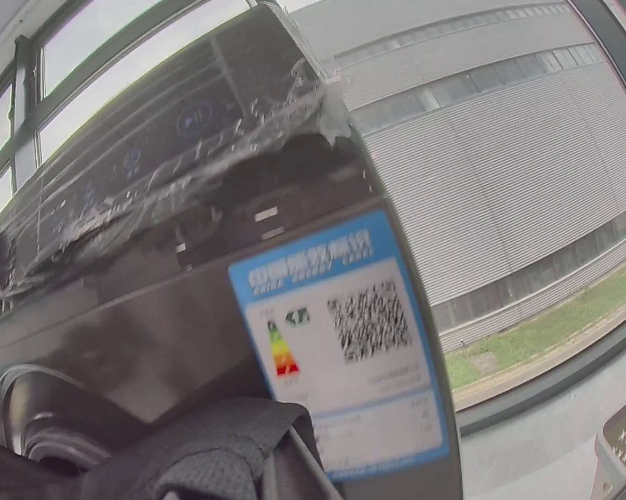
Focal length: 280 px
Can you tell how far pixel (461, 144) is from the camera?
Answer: The camera is 89 cm from pixel (461, 144).
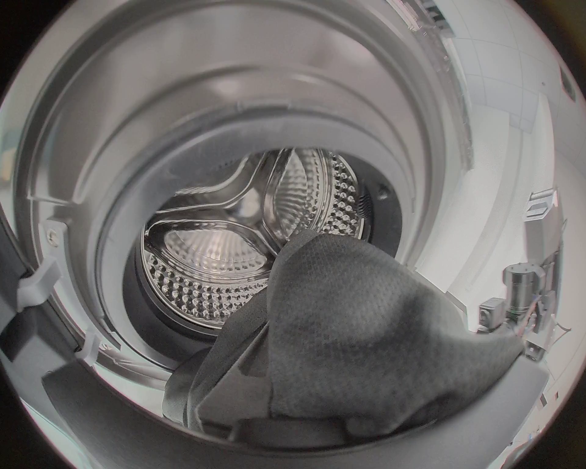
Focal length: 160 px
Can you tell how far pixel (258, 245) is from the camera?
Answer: The camera is 43 cm from pixel (258, 245).
